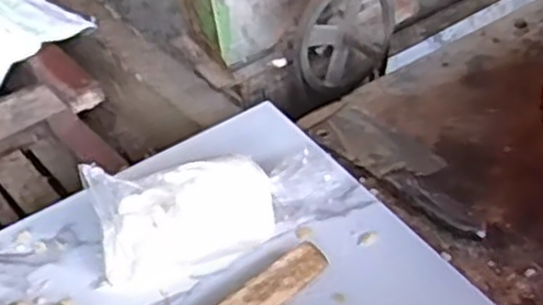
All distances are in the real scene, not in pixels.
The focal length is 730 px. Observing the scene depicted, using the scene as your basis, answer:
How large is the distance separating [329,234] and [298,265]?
0.209 ft

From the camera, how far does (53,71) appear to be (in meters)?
1.202

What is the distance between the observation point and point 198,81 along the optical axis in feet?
4.101

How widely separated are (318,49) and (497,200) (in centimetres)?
52.5

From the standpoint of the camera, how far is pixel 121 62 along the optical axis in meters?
1.347

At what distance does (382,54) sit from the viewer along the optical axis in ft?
3.953

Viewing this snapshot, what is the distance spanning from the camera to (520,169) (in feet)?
2.456

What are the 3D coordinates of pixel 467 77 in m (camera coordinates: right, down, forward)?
(0.241, -0.094, 0.885)

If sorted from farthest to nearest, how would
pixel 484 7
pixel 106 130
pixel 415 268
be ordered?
pixel 484 7, pixel 106 130, pixel 415 268

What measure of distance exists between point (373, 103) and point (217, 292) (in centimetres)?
30.5

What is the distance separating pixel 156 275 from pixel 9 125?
72.3 centimetres

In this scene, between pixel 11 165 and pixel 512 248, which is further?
pixel 11 165

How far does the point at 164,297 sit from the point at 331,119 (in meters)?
0.284

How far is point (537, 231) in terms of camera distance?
69.2 centimetres

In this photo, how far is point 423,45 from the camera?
204.4 cm

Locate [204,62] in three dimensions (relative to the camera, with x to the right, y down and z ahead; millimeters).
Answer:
(-101, -140, 1226)

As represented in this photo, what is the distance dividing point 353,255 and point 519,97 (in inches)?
12.52

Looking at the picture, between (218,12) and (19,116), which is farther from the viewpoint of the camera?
(19,116)

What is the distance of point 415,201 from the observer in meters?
0.725

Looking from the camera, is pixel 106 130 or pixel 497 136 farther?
pixel 106 130

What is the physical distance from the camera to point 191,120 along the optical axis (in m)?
1.208

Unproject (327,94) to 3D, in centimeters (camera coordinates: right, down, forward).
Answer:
(9.4, -9.4, 121.5)

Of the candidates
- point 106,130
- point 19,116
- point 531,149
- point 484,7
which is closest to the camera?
point 531,149
